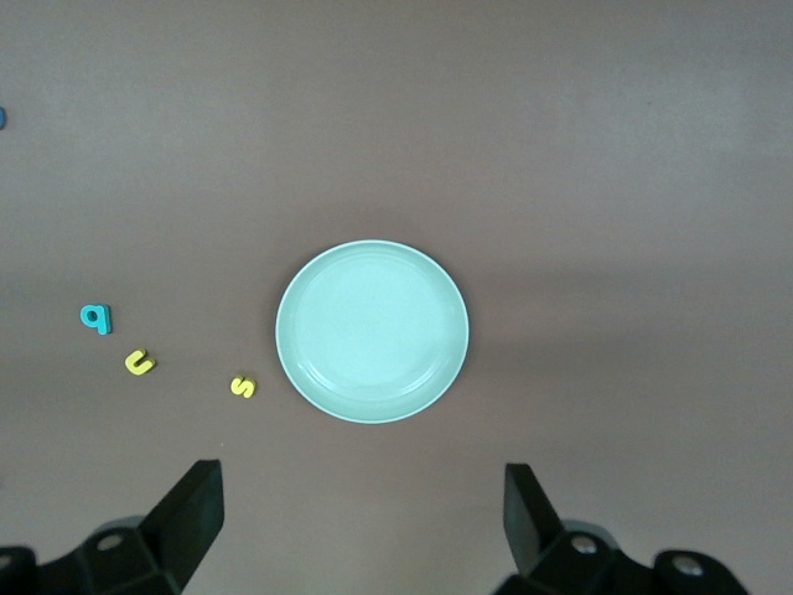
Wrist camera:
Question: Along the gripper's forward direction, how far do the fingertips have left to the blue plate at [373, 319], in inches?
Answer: around 13.8 in

